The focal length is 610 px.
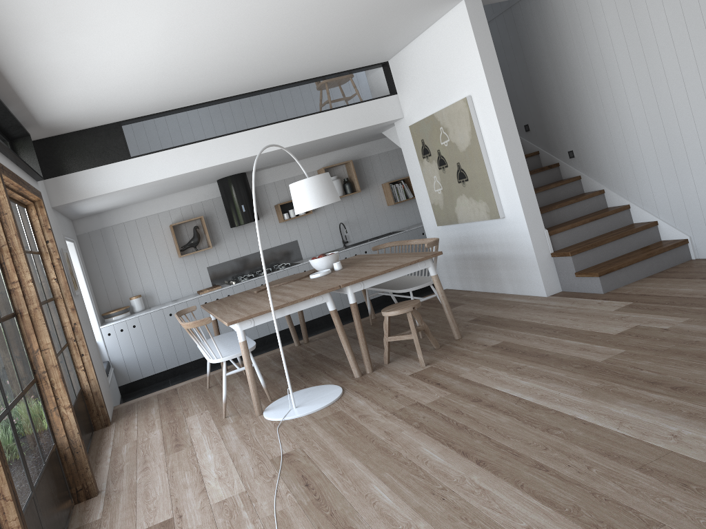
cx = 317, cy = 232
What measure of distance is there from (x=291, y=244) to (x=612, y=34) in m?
4.85

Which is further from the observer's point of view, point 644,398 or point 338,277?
point 338,277

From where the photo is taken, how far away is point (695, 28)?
4.86 meters

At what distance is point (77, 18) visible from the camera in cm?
359

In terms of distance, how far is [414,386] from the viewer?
4232 mm

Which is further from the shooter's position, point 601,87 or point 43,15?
point 601,87

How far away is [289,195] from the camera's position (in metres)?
8.79

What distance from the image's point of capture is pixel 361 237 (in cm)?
907

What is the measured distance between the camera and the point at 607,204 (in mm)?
6248

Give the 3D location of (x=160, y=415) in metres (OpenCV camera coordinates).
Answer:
(-1.40, 1.64, 5.44)

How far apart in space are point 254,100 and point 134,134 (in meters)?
1.36

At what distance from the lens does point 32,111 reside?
514cm

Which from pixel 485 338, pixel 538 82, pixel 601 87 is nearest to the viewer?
pixel 485 338

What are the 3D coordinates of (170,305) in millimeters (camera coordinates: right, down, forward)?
(-1858, 931, 7701)

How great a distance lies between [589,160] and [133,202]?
5.53 metres

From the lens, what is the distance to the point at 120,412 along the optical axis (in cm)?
598

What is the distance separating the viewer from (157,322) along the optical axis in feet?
25.1

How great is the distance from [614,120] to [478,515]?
183 inches

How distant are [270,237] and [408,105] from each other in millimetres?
2809

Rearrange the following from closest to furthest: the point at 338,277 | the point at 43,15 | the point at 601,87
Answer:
1. the point at 43,15
2. the point at 338,277
3. the point at 601,87

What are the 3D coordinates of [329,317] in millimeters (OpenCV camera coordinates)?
(167, 1170, 8283)

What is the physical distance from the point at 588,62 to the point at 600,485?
4.71 metres

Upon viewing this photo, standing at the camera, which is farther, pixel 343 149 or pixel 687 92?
pixel 343 149
